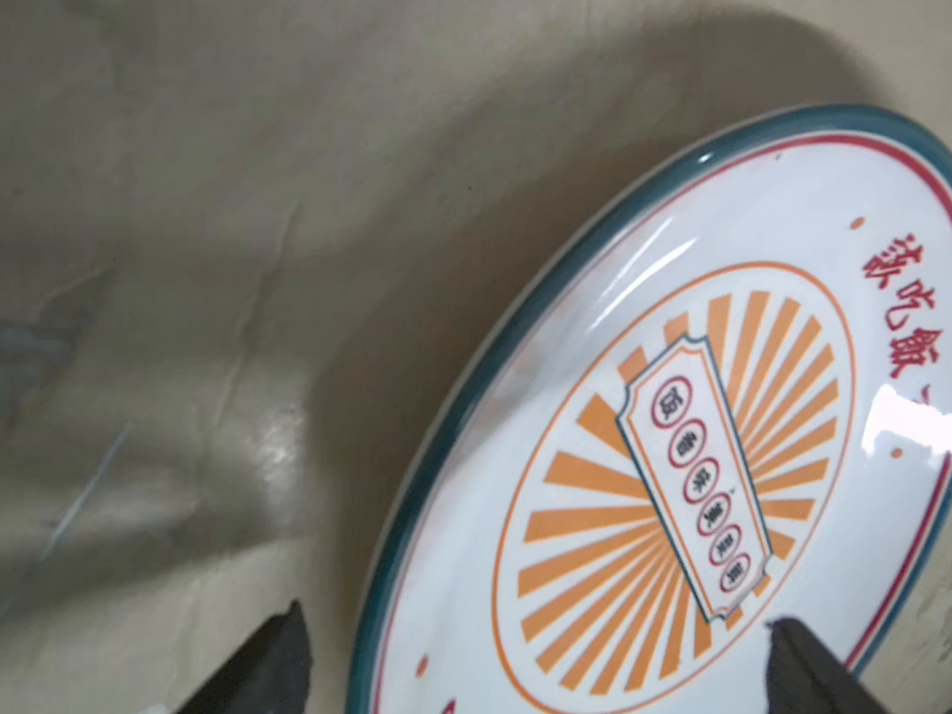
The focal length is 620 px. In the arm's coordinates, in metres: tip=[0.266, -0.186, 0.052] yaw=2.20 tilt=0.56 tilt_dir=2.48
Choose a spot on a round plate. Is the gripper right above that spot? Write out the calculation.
Round plate: pixel (690, 460)
Where the gripper would land: (456, 554)
Error right in the picture: about 0.067 m
Error up in the picture: about -0.006 m (measured in the arm's xy plane; from this camera angle, the point appears above the landing spot)
Picture right, in the arm's axes = (cos(yaw), sin(yaw)) = (cos(2.20), sin(2.20)) = (-0.589, 0.808)
Picture up, in the arm's axes = (-sin(yaw), cos(yaw)) = (-0.808, -0.589)
Move = error right * picture right + error up * picture up = 0.067 * (-0.589, 0.808) + (-0.006) * (-0.808, -0.589) = (-0.035, 0.058) m
New position = tip + move = (0.266, -0.186) + (-0.035, 0.058) = (0.231, -0.128) m
Distance to move = sqrt((-0.035)^2 + 0.058^2) = 0.068 m
Lined up (within 0.02 m)? 0.068 >= 0.02, so no
